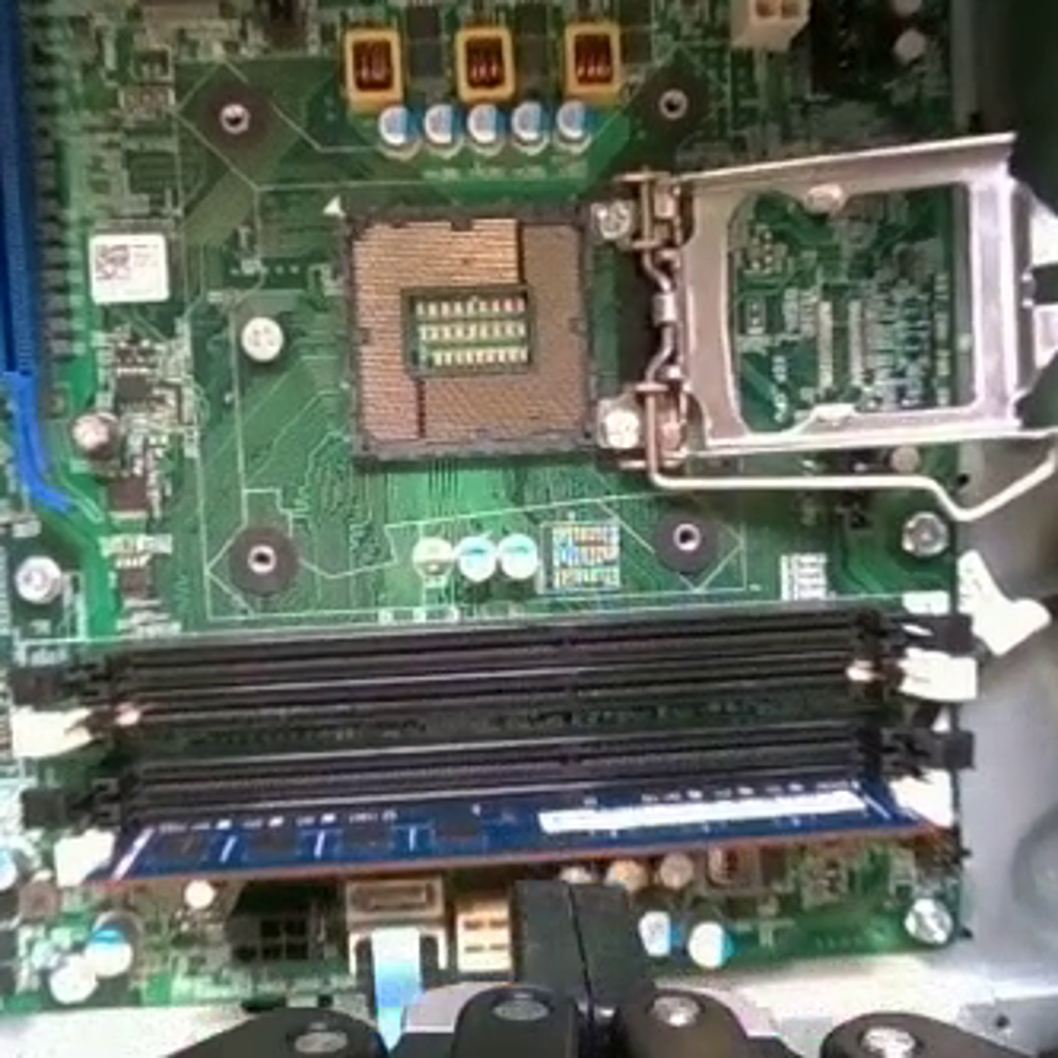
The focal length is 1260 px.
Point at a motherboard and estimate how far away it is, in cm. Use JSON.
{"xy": [258, 481], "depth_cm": 21.8}
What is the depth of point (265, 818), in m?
0.22
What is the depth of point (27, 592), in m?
0.22
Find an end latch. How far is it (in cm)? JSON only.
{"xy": [929, 808], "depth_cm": 21.2}
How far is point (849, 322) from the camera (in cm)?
22.1
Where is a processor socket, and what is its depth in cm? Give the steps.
Position in the image: (462, 325)
Edges: (467, 218), (472, 457)
Span in pixels = sqrt((472 - 467)^2 + (457 - 218)^2) = 239 px
Actual span: about 4.1 cm
Depth = focal length * actual span / span in pixels = 1260 * 4.1 / 239 = 21.6 cm
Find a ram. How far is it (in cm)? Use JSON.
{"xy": [509, 824], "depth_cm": 21.0}
